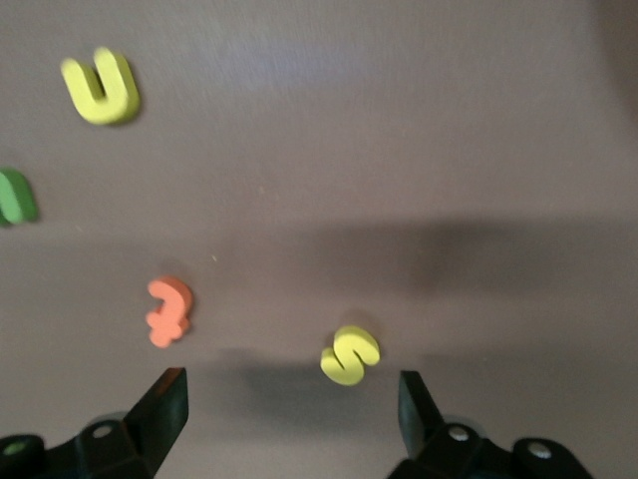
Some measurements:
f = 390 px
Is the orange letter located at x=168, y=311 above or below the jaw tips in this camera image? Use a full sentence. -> The orange letter located at x=168, y=311 appears above the jaw tips in the camera image.
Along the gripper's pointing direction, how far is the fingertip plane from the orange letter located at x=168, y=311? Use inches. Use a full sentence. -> The approach depth from the fingertips to the orange letter located at x=168, y=311 is about 0.3 inches.
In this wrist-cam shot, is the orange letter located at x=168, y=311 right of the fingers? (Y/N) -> N
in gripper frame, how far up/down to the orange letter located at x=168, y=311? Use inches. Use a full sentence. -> In the gripper's own frame, the vertical correction needed to align with the orange letter located at x=168, y=311 is 1.1 inches up.
